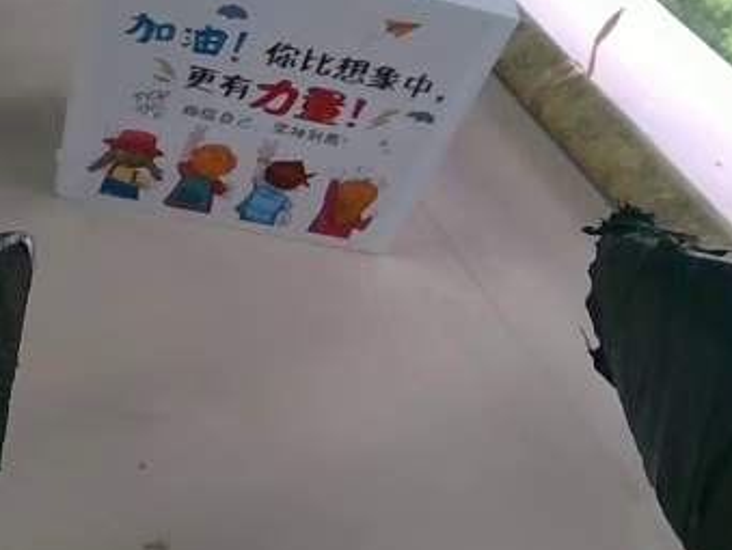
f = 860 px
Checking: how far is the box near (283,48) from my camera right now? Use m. 0.353
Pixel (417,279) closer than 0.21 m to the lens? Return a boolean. false
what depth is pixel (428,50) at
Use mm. 361
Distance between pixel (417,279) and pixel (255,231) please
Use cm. 8.3
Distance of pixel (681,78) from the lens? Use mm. 639
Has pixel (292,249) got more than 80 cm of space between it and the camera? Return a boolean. false
